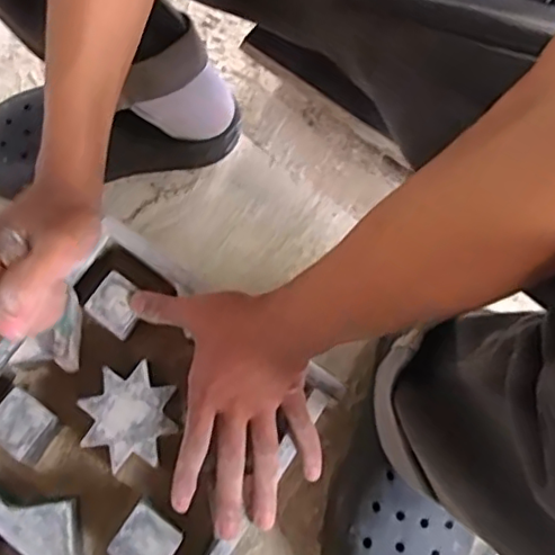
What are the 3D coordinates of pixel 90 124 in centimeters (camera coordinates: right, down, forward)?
(-11.3, -9.3, 37.2)

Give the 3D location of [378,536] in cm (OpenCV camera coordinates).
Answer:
(7.4, 19.5, 57.6)

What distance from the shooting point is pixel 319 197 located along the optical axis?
27.87 inches

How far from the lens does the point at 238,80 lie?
0.726 meters

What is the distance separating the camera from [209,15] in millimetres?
740

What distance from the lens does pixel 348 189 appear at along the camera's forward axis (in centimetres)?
67.1

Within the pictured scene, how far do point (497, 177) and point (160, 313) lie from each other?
316 millimetres

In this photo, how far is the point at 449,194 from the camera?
0.255 m

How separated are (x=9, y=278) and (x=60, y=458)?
26.9cm

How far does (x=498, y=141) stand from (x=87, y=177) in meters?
0.235

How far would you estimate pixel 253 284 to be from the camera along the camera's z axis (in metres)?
0.667

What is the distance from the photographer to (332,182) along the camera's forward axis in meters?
0.680

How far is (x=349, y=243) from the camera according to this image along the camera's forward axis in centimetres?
33.8

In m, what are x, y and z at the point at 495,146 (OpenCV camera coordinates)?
(0.074, -0.047, 0.234)

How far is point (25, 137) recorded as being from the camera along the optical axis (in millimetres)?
593
